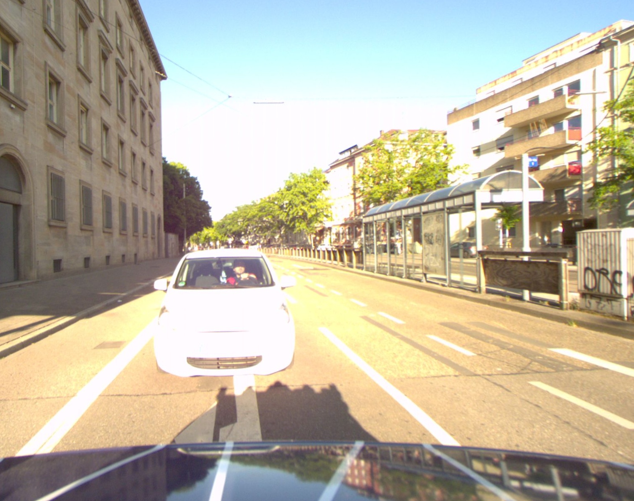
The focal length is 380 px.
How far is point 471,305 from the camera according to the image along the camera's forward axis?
1016 centimetres

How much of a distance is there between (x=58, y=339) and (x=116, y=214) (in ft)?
59.4

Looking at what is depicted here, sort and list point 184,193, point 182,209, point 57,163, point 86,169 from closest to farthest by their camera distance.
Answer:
point 57,163
point 86,169
point 182,209
point 184,193

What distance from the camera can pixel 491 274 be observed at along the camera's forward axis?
10.3m

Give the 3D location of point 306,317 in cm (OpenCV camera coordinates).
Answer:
(-37, 149, 873)

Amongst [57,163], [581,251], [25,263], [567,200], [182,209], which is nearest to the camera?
[581,251]

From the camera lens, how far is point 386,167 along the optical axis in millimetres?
43746

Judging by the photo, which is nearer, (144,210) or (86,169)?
(86,169)

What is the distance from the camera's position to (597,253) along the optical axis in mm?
7682

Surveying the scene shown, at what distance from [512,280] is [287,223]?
70.9m

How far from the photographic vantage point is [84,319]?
7.87m

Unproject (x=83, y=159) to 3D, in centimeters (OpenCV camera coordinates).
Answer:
(-1171, -458, 1701)

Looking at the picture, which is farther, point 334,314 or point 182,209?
point 182,209

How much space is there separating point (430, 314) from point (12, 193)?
13.5 meters

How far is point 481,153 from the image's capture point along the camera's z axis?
44342 mm

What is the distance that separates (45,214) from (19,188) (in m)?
1.61

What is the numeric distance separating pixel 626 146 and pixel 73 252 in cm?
3064

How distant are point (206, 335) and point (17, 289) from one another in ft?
36.7

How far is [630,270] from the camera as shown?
722 cm

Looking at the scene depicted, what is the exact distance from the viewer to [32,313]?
7.78 m

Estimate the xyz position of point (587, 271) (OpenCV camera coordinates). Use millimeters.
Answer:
(4449, 361, 7914)

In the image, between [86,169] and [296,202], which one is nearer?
[86,169]

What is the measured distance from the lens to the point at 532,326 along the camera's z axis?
810 cm
